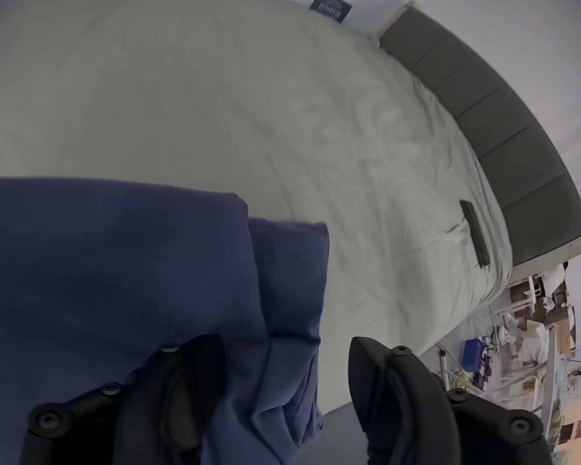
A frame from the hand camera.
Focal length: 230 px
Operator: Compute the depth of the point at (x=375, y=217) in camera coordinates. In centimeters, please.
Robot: about 23.2 centimeters
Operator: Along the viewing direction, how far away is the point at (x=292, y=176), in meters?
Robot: about 0.198 meters
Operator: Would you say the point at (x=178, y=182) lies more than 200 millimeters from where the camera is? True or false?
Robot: false
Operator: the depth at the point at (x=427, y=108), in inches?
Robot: about 20.5 inches
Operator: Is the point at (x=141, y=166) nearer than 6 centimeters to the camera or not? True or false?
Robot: false
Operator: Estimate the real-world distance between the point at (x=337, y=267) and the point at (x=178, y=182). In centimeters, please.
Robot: about 13.8 centimeters
